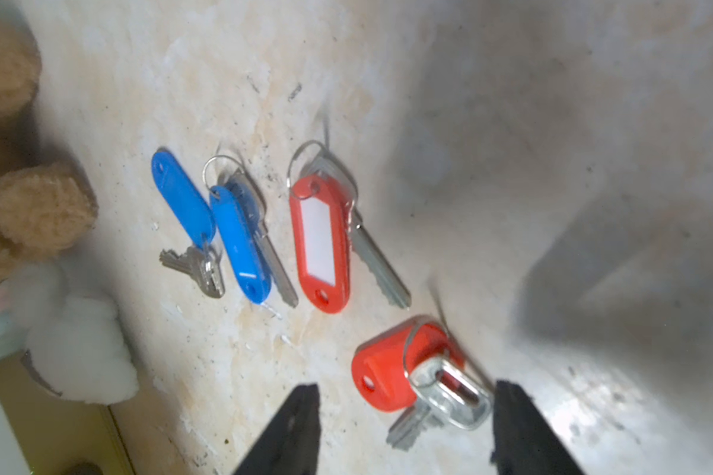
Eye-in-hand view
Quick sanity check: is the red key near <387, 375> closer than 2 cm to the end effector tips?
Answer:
No
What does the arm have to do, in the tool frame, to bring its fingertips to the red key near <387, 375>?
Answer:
0.3 cm left, then 2.7 cm down, then 3.0 cm forward
